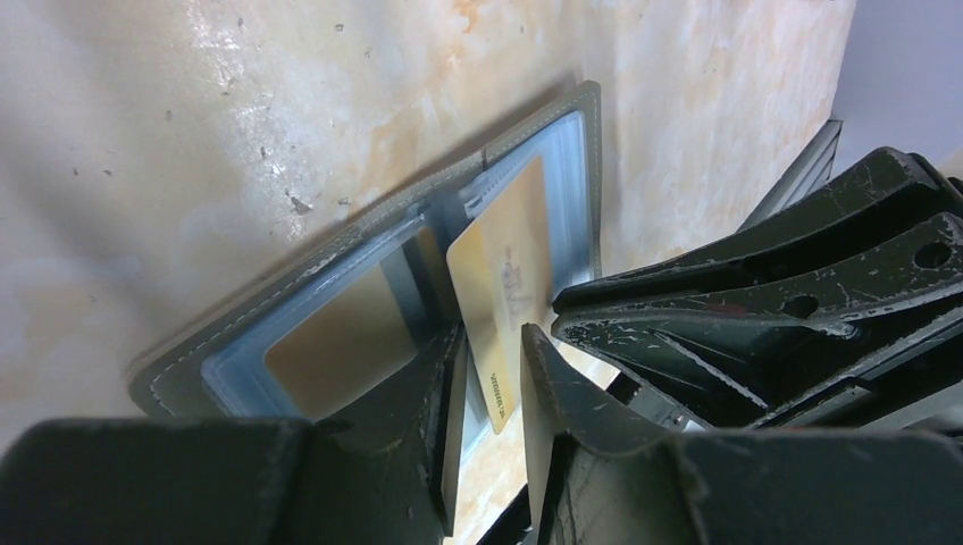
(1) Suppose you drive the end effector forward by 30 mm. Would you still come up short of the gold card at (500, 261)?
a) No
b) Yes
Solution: a) No
